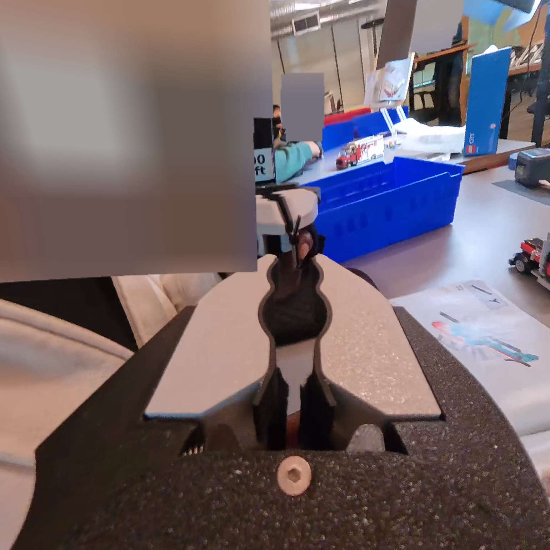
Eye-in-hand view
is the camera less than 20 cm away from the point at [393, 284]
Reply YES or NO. NO
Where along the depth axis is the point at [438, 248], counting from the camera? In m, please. About 0.445 m
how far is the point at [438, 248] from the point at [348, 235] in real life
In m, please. About 0.149 m
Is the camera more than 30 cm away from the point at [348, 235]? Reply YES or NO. YES
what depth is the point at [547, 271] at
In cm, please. About 29.4 cm
